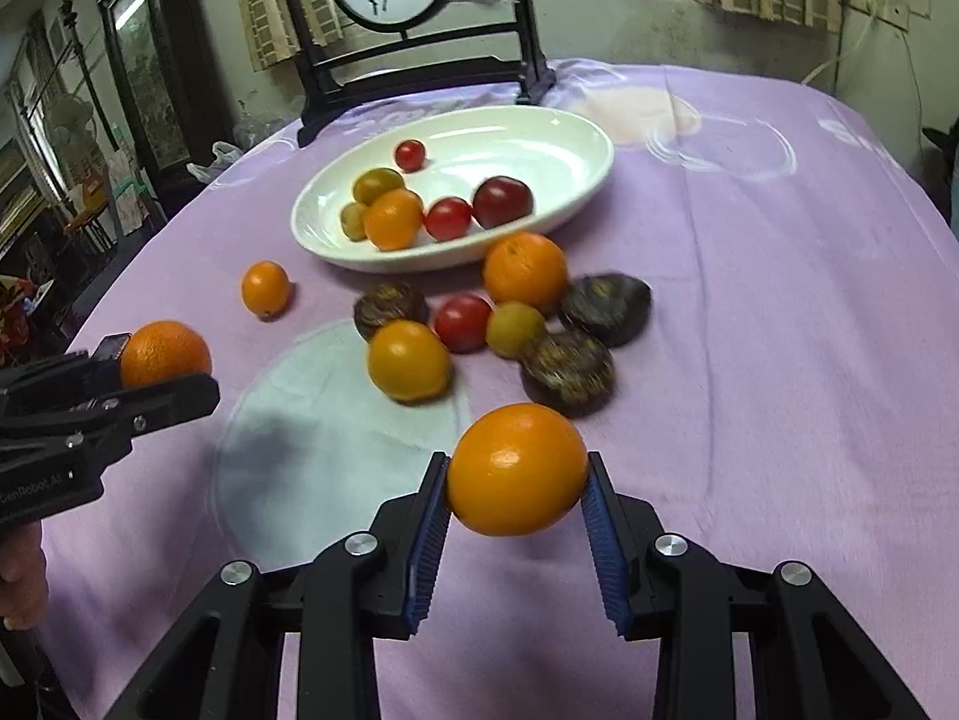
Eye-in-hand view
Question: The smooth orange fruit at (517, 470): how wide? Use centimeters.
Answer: About 3.6 centimeters.

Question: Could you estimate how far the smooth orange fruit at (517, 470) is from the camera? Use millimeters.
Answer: 99 millimeters or so.

